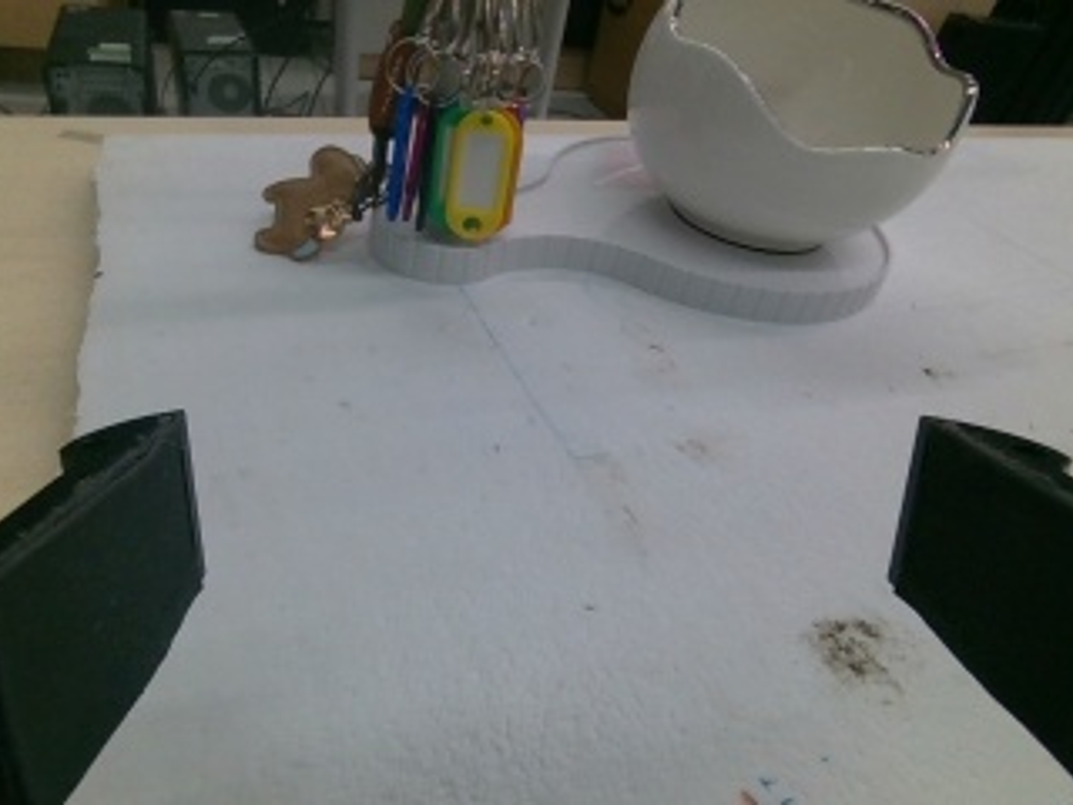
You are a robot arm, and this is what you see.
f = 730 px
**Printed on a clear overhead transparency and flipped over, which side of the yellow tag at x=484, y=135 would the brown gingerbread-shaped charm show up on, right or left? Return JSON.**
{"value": "right"}

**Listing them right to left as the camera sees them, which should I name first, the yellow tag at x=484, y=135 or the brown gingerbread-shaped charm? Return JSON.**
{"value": "the yellow tag"}

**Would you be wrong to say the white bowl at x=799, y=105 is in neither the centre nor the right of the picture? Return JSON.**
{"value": "yes"}

